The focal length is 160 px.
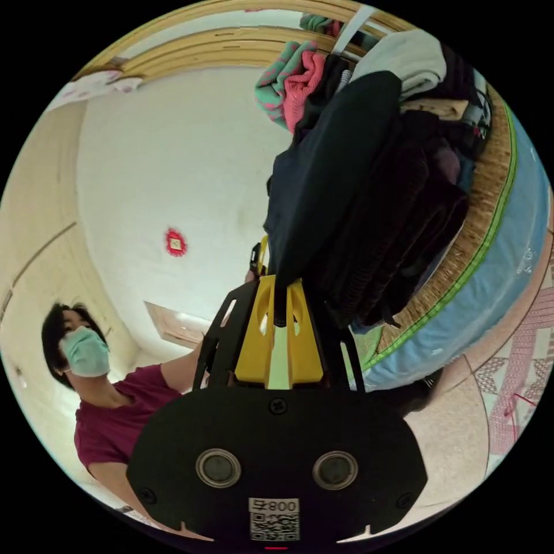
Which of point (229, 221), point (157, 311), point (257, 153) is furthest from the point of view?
point (157, 311)

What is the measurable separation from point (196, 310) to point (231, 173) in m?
1.743

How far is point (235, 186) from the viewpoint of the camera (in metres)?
1.088

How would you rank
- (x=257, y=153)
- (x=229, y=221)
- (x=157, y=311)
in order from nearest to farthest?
(x=257, y=153) → (x=229, y=221) → (x=157, y=311)

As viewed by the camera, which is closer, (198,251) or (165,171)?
(165,171)

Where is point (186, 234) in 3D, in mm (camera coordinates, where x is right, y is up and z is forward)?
(-885, 461, 1348)

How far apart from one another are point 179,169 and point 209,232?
0.613 meters

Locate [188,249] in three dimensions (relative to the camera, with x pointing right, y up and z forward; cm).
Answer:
(-91.1, 33.7, 145.2)

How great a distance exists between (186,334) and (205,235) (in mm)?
2160

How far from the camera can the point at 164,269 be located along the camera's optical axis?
1.610 meters

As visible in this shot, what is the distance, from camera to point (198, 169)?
99.0 cm

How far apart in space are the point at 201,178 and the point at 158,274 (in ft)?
4.256

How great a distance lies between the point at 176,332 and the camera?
262.0 centimetres

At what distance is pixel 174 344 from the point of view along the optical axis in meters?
2.716

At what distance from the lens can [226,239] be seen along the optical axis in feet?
4.537

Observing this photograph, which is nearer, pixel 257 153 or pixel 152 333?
pixel 257 153

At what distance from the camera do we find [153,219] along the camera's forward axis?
1231 mm

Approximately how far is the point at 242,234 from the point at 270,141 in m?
0.786

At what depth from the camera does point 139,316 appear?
87.83 inches

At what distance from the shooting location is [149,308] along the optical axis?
2.106 m

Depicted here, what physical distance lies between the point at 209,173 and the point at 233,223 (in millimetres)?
460

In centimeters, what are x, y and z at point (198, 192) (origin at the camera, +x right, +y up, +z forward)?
(-66.4, 73.6, 110.8)

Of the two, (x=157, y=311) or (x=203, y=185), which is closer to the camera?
(x=203, y=185)
